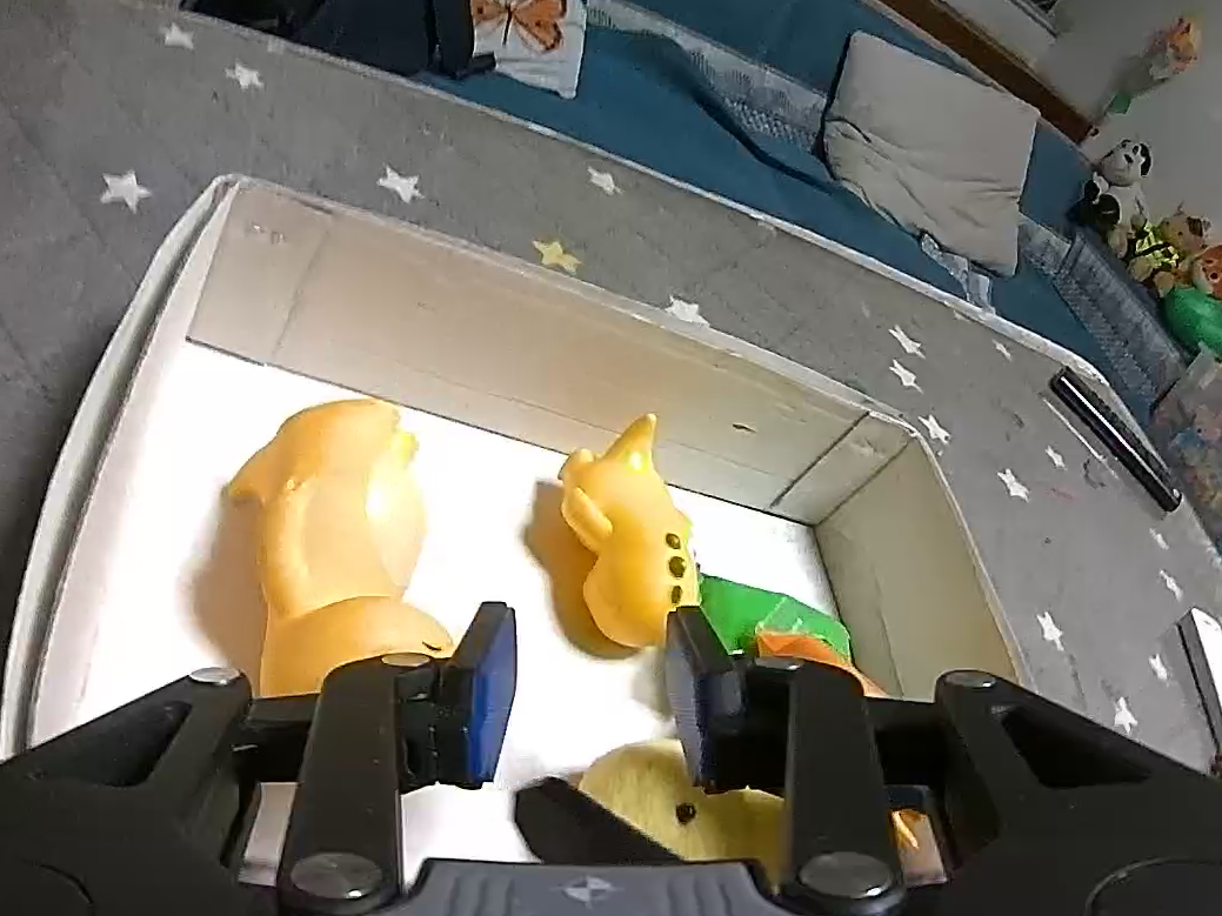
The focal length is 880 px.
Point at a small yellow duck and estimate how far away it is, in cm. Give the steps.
Pixel: (616, 501)
Edge pixels: (607, 449), (659, 643)
Apparent size = √((659 - 607)² + (643 - 449)²) = 201 px
Actual size ≈ 6.6 cm
Depth = focal length × actual size / apparent size = 880 × 6.6 / 201 = 28.9 cm
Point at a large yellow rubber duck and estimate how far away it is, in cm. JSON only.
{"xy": [335, 490], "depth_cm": 20.0}
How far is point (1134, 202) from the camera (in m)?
2.216
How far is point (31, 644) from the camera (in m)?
0.123
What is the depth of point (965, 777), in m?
0.079
